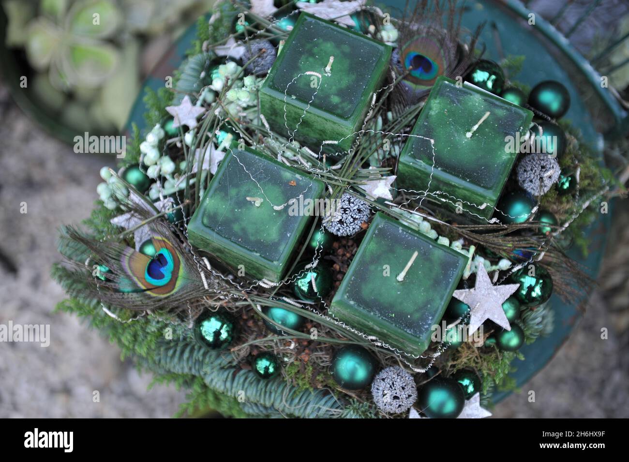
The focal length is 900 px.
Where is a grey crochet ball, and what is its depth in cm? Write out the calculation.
Location: (394, 390)
Edges: (387, 367), (400, 411)
Size in the image = sqrt((400 - 387)^2 + (411 - 367)^2) = 46 px
Real size: about 3.1 cm
Depth = focal length * real size / size in the image = 900 * 3.1 / 46 = 60.7 cm
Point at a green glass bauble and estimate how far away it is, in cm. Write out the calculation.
Location: (441, 398)
Edges: (417, 398), (465, 398)
Size in the image = 465 - 417 = 48 px
Real size: about 3.3 cm
Depth = focal length * real size / size in the image = 900 * 3.3 / 48 = 61.9 cm
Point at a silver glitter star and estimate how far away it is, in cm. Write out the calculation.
Location: (486, 301)
Edges: (483, 264), (487, 319)
Size in the image = sqrt((487 - 483)^2 + (319 - 264)^2) = 55 px
Real size: about 3.7 cm
Depth = focal length * real size / size in the image = 900 * 3.7 / 55 = 60.5 cm
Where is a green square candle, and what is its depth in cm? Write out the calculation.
Location: (394, 295)
Edges: (373, 334), (421, 233)
Size in the image = sqrt((421 - 373)^2 + (334 - 233)^2) = 112 px
Real size: about 7.3 cm
Depth = focal length * real size / size in the image = 900 * 7.3 / 112 = 58.7 cm
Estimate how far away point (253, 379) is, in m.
0.65
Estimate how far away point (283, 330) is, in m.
0.63
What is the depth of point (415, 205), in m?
0.63
